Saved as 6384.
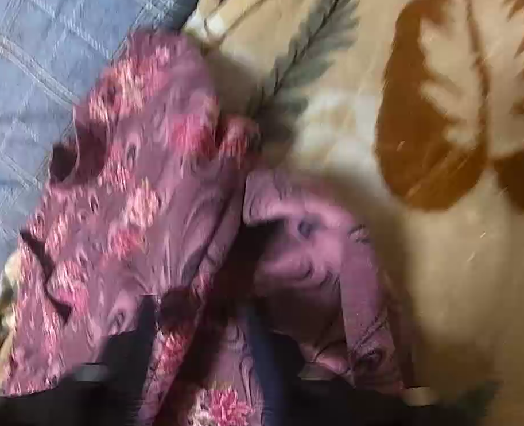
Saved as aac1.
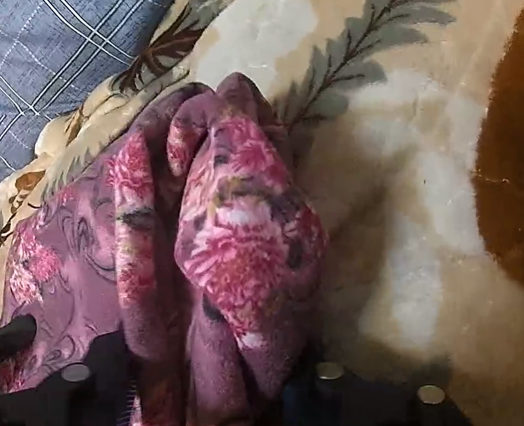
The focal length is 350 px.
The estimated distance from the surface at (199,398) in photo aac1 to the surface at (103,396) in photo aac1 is 0.9 inches.
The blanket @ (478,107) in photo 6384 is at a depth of 3.7 inches.
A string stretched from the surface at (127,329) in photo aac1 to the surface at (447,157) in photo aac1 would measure 4.2 inches.
